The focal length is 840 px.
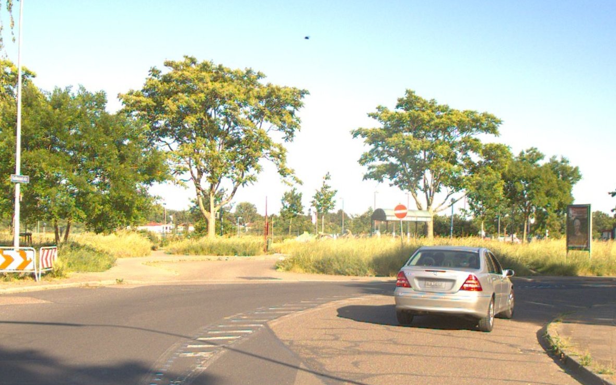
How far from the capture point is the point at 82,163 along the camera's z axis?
30608 millimetres

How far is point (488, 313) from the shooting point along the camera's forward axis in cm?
1454

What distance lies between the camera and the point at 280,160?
54.3m

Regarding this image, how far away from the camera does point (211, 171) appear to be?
5485cm

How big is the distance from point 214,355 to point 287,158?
144 ft

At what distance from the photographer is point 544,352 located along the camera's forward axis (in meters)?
12.5

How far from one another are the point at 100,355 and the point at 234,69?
4541 centimetres

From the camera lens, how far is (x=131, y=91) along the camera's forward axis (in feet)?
177

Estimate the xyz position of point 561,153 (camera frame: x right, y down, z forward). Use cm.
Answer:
(2048, -298, 7017)

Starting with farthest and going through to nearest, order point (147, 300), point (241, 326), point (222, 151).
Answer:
point (222, 151)
point (147, 300)
point (241, 326)

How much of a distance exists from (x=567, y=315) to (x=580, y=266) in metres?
20.9

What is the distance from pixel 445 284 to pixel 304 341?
3152 millimetres

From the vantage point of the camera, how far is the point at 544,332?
49.5 ft

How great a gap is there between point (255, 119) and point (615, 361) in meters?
48.7

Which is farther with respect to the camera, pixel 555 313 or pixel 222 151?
pixel 222 151

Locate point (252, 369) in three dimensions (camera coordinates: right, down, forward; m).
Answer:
(-0.64, 1.94, 9.61)

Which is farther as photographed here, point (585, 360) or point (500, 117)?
point (500, 117)

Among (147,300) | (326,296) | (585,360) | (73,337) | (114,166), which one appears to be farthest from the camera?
(114,166)

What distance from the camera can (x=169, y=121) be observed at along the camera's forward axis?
55.6m

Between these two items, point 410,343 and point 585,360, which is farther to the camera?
point 410,343

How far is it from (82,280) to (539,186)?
167 feet

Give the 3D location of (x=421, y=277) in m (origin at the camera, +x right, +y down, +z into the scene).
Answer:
(1.91, 1.37, 14.35)

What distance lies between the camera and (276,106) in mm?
57373
